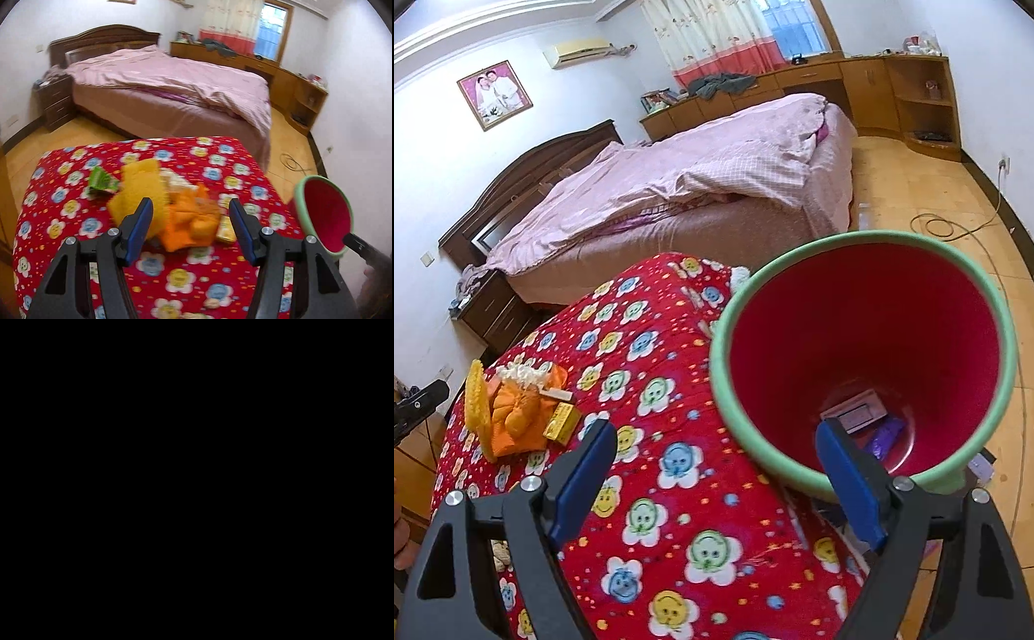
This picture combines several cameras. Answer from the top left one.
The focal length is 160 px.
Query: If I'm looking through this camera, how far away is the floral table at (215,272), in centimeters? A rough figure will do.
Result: 18 cm
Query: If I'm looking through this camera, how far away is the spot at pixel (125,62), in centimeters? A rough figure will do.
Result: 145 cm
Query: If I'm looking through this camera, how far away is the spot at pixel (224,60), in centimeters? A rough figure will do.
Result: 260 cm
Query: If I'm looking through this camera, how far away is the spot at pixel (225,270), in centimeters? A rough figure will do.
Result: 18 cm
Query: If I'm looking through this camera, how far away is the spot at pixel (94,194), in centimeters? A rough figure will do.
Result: 24 cm
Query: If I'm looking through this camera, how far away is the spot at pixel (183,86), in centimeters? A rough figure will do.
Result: 88 cm
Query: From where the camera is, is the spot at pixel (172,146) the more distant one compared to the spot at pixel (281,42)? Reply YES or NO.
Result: NO
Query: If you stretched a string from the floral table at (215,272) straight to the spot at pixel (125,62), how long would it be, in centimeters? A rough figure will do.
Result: 201 cm
